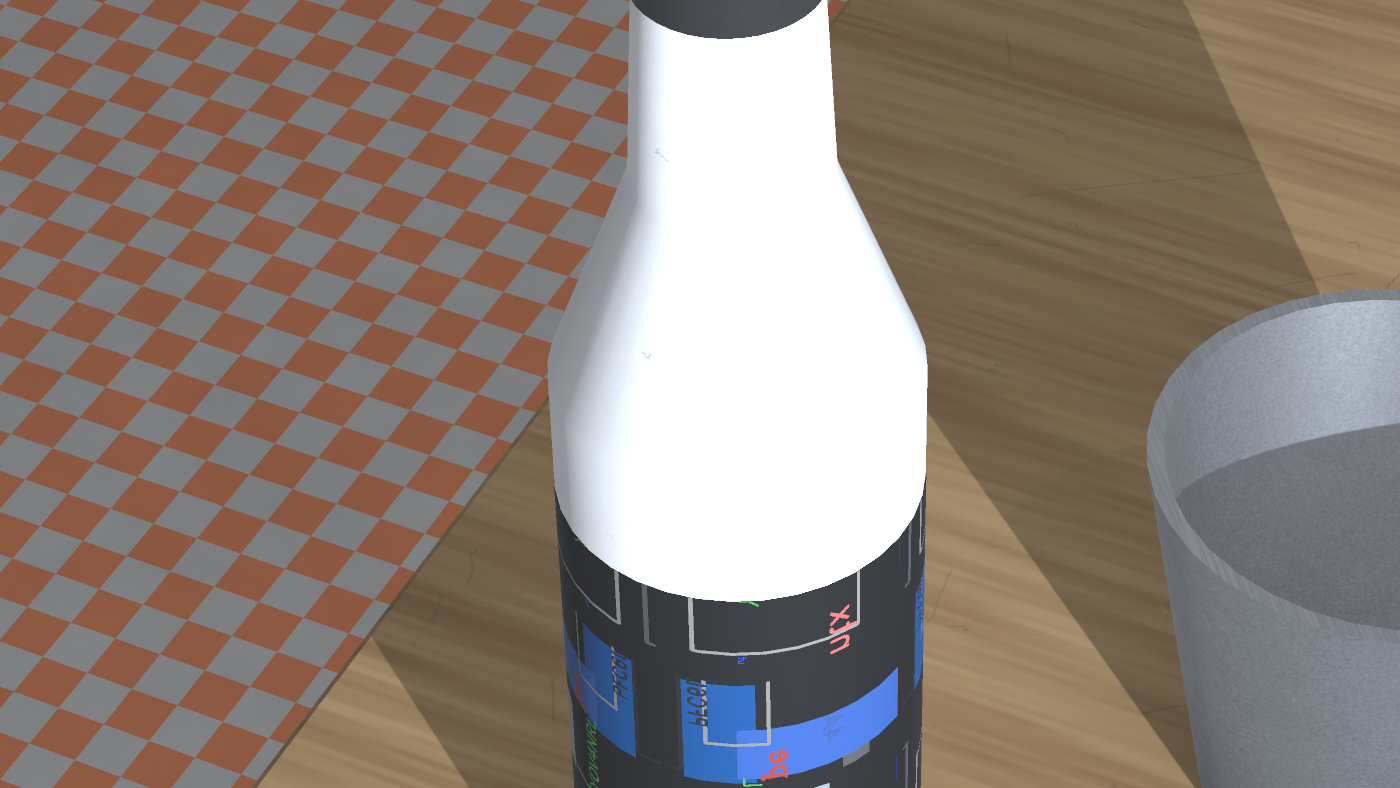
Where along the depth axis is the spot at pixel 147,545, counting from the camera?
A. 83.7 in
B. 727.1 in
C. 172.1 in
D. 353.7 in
A.
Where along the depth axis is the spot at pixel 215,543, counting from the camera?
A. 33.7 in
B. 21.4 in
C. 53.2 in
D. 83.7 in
D.
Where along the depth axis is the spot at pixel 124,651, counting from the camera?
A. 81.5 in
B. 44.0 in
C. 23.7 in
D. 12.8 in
A.
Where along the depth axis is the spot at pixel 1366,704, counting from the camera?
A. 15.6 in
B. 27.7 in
B.
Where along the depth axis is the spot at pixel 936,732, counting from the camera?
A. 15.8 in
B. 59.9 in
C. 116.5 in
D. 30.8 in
D.
